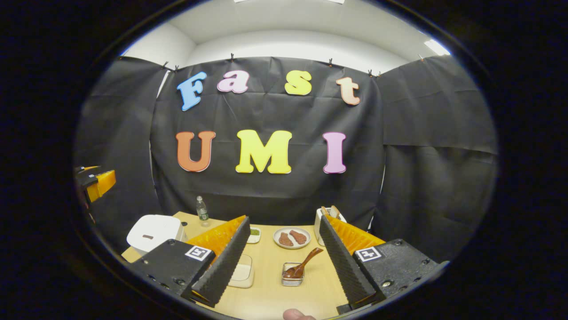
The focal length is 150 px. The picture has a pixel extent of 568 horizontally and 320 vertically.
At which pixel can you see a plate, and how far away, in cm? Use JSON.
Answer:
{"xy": [292, 237], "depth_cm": 68.8}

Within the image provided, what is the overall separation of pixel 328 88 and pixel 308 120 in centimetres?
37.4

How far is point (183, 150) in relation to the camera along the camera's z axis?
2.652 ft

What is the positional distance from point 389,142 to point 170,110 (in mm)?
1733

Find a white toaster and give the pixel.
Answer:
[318,218]

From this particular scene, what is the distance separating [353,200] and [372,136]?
0.590 m

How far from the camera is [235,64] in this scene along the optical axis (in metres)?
0.854

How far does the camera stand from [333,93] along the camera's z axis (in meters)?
0.963

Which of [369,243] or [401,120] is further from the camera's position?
[401,120]

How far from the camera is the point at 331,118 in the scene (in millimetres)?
965

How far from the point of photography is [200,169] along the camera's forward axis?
2.814ft

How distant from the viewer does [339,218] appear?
2.097 ft

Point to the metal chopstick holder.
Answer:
(290, 281)

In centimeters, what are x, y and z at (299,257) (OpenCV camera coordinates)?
(6.5, 49.8, 52.7)

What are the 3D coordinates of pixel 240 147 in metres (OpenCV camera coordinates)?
(-0.300, -0.115, 0.913)

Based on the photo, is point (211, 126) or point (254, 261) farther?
point (211, 126)

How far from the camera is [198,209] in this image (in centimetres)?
67.6

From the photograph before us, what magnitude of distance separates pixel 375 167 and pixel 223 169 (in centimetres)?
113.3

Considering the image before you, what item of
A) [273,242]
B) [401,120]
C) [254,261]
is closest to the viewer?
[254,261]

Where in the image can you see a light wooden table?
(266, 293)

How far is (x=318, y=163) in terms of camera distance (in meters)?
0.950
